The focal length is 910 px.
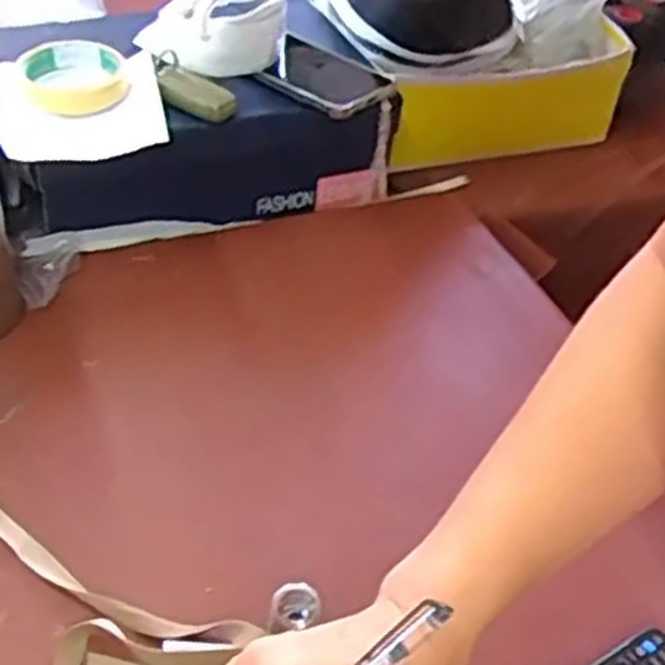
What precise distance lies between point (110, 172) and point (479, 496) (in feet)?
1.378

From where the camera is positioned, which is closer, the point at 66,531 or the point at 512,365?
the point at 66,531

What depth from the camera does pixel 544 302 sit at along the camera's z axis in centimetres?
73.9

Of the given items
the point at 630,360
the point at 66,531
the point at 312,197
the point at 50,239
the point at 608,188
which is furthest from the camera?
the point at 608,188

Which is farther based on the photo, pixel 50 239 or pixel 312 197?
pixel 312 197

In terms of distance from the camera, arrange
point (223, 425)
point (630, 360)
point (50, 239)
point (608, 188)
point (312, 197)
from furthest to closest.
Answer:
1. point (608, 188)
2. point (312, 197)
3. point (50, 239)
4. point (223, 425)
5. point (630, 360)

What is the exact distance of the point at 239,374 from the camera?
0.703 m

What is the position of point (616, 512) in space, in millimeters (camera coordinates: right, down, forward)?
(133, 85, 424)

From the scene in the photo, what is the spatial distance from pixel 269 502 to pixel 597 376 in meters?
0.262

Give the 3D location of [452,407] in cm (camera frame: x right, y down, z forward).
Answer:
(8.9, 5.6, 67.5)

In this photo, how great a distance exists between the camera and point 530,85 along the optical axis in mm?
905

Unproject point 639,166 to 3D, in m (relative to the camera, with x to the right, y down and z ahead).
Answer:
(0.313, -0.168, 0.951)

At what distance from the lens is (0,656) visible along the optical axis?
1.660 feet

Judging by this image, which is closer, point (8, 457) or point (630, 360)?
point (630, 360)

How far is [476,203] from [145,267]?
1.099 feet

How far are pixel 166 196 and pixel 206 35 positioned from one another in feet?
0.439

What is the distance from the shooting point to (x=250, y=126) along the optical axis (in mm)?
768

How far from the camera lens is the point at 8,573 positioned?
21.61 inches

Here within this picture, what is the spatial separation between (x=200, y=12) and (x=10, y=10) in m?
0.266

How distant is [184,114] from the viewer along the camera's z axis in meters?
0.739

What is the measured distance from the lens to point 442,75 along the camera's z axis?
0.852m

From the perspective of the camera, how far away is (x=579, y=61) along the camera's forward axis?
3.013ft

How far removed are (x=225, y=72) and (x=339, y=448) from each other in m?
0.346
